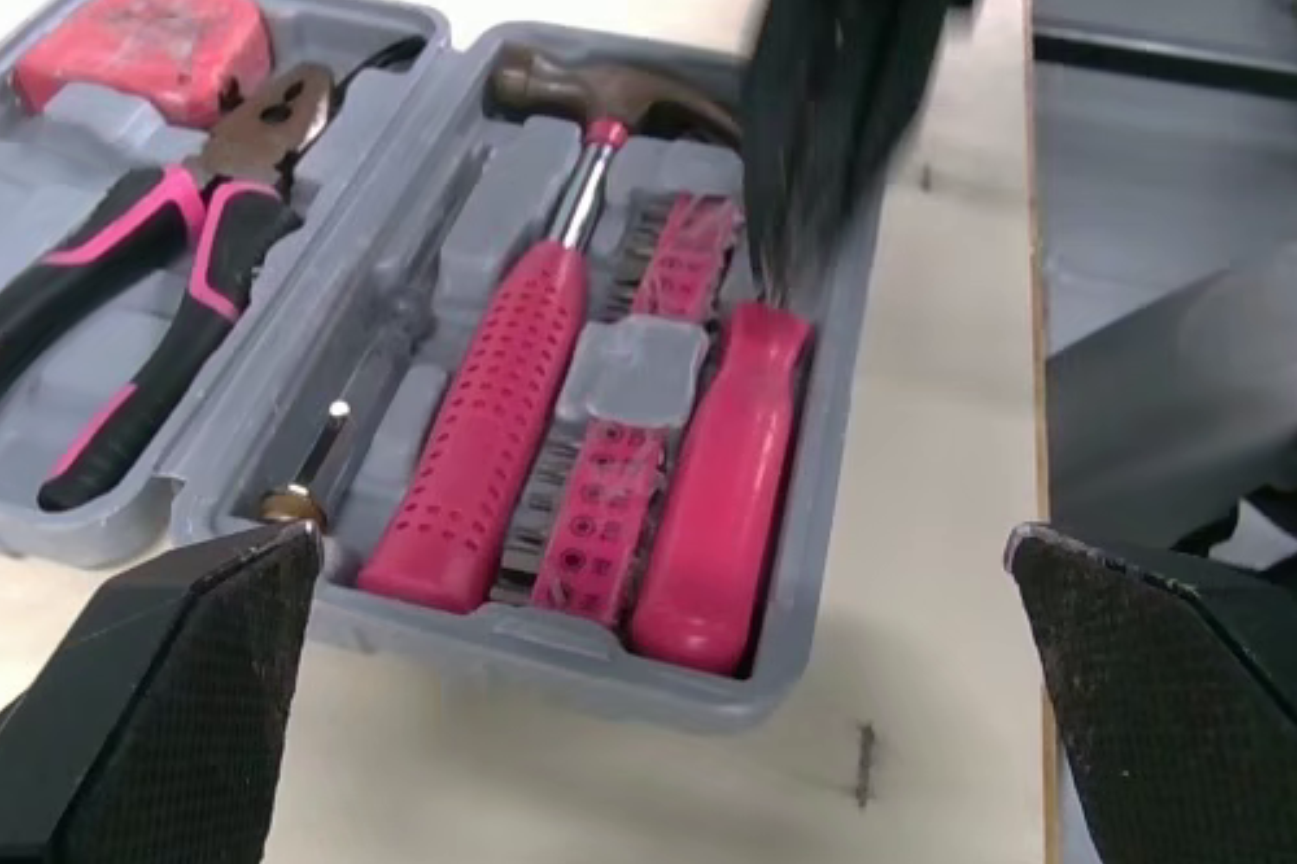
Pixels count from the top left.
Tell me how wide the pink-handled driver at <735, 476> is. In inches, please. 0.9 inches
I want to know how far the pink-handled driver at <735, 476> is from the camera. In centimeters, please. 20.3 centimeters
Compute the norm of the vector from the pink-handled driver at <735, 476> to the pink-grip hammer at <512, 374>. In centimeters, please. 5.2 centimeters
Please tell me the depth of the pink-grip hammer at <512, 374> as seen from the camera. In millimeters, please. 217 millimeters
